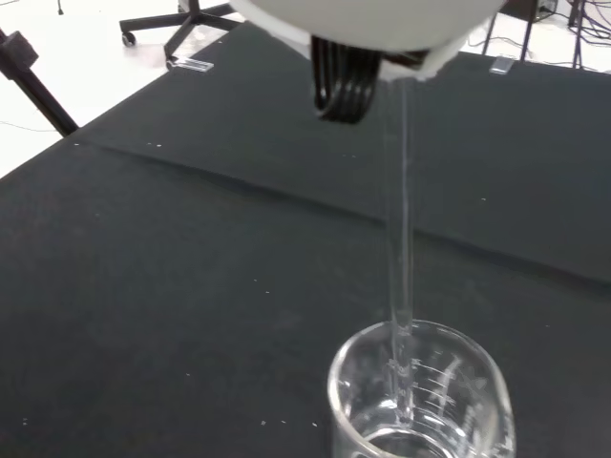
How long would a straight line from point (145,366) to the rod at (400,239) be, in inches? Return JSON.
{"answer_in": 7.8}
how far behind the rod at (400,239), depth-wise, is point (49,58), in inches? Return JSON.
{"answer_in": 81.5}
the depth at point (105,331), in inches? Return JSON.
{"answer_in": 15.0}
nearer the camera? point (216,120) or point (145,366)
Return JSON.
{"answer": "point (145,366)"}
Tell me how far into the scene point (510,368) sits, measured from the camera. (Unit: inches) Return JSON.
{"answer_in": 13.7}
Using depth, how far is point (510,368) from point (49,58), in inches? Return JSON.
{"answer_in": 102.5}
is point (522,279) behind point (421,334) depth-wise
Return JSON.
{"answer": true}
